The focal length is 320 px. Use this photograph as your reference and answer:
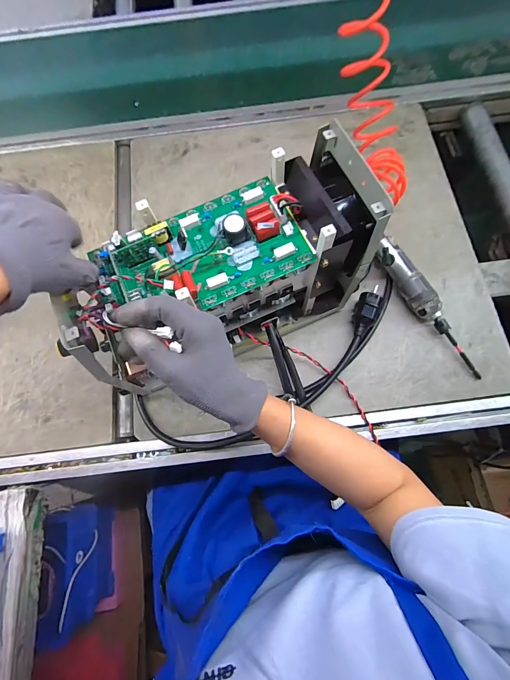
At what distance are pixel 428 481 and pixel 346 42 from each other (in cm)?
123.7

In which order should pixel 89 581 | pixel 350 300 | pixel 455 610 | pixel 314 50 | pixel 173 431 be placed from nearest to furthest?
1. pixel 455 610
2. pixel 173 431
3. pixel 350 300
4. pixel 89 581
5. pixel 314 50

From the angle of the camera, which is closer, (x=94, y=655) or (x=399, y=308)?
(x=399, y=308)

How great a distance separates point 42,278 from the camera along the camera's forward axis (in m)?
0.248

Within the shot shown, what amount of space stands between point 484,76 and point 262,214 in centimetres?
73.1

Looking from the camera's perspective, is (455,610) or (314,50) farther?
(314,50)

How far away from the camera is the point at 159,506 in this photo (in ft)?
1.922

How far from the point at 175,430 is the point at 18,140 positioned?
2.320ft

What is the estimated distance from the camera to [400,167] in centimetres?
55.5

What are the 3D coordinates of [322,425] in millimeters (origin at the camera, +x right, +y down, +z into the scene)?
(68, 86, 326)

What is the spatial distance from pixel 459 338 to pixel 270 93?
628mm

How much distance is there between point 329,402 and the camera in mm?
489

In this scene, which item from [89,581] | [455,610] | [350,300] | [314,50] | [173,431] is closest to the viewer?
[455,610]

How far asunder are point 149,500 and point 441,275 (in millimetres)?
660

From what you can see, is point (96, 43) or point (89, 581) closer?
point (89, 581)

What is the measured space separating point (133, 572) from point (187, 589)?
0.404 m

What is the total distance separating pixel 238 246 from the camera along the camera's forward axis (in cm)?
35.7

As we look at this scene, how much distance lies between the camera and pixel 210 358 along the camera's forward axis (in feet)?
0.923

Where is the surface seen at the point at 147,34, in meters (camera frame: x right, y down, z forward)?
(-0.258, -0.733, 0.777)

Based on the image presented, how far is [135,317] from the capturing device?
28.2cm

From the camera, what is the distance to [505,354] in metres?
0.500

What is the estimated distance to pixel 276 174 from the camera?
0.383 m

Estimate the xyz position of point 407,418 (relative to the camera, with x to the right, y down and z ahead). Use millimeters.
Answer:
(230, 118, 490)
